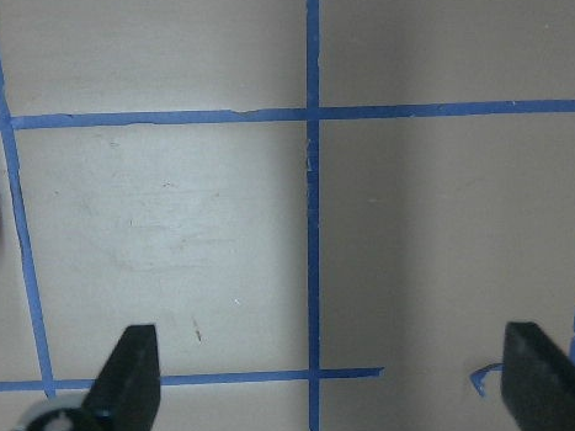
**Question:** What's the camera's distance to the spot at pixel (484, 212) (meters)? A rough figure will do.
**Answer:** It's roughly 0.48 meters from the lens.

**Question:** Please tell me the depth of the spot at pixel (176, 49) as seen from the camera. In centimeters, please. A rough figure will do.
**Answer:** Approximately 42 centimeters.

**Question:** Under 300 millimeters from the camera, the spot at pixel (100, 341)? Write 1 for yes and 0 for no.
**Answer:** 0

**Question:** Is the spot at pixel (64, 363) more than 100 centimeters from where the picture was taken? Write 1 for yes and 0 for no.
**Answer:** 0

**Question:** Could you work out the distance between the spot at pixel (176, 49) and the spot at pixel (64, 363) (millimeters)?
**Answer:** Straight line: 290 millimeters.

